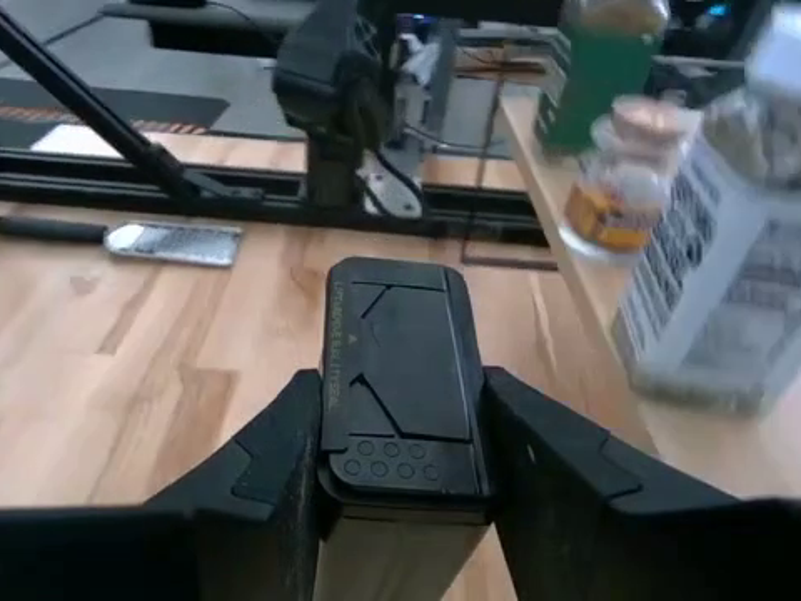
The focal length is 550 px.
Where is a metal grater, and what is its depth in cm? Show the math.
Position in the image: (202, 244)
Opposite edges: (105, 240), (237, 247)
Apparent size = √((237 − 105)² + (247 − 240)²) = 132 px
Physical size ≈ 11.6 cm
Distance from the camera = focal length × physical size ÷ apparent size = 550 × 11.6 ÷ 132 = 48.3 cm
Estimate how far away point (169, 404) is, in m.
0.347
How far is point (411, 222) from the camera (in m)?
0.513
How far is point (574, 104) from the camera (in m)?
0.286
